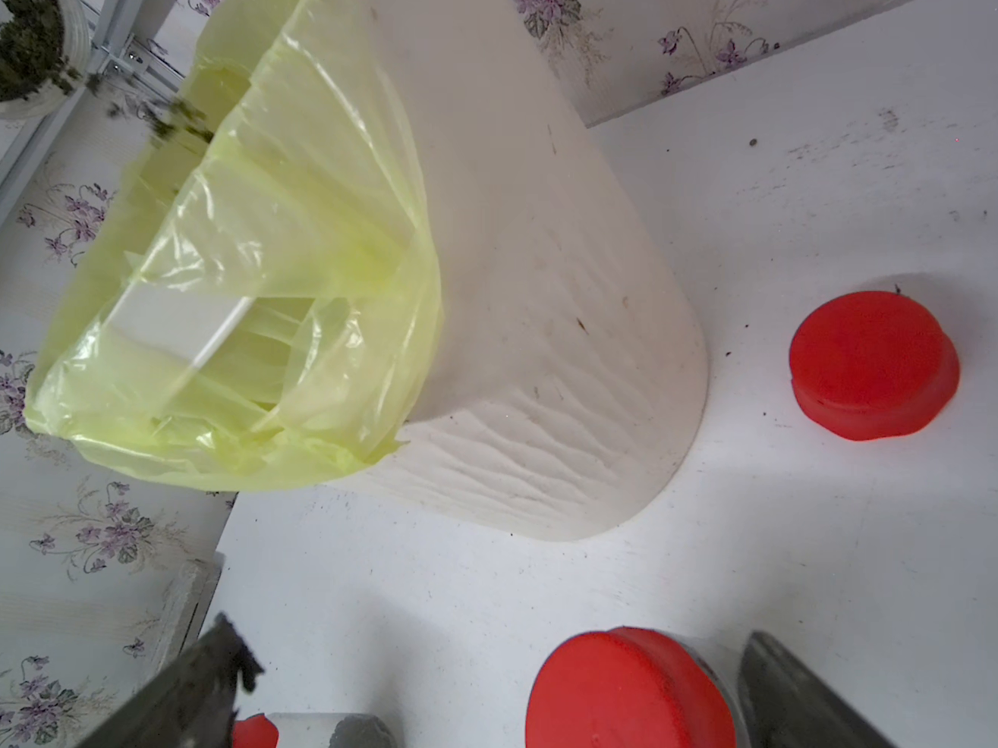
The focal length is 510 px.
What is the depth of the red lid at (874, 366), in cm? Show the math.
True size ≈ 7.0 cm
Edge pixels: (865, 291), (884, 436)
Size in pixels = sqrt((884 - 865)^2 + (436 - 291)^2) = 146 px
Distance from the camera = focal length * true size / size in pixels = 510 * 7.0 / 146 = 24.5 cm
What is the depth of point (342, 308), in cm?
15.0
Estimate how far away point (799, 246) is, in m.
0.335
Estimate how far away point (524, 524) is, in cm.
31.3
